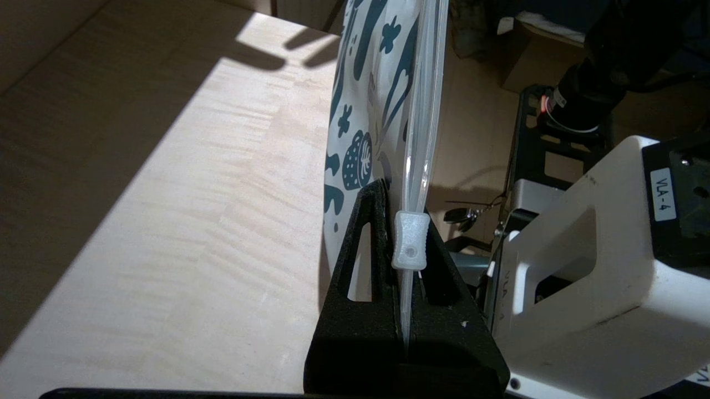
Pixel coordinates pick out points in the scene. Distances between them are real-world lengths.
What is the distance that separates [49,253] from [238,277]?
13.4 centimetres

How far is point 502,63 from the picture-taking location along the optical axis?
1.58 metres

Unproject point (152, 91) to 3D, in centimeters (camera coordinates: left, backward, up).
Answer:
(19.2, -33.7, 10.7)

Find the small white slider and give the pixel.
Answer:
[411, 241]

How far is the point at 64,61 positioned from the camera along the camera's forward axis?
342mm

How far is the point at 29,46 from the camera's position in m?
0.33

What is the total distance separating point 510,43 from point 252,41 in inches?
57.66

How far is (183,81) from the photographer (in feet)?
1.14

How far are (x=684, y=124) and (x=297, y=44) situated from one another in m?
1.76

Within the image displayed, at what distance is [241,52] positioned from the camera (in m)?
0.38

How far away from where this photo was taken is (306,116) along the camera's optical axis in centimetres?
34.4

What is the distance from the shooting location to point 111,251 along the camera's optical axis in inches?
10.19

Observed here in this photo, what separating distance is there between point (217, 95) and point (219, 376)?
24.7 cm

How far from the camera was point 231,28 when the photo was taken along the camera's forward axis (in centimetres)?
39.2

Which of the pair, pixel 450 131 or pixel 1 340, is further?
pixel 450 131

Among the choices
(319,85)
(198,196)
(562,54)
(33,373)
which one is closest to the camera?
(33,373)

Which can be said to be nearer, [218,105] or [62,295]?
[62,295]

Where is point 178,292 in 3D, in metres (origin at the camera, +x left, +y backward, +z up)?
(0.125, -0.251, -0.062)
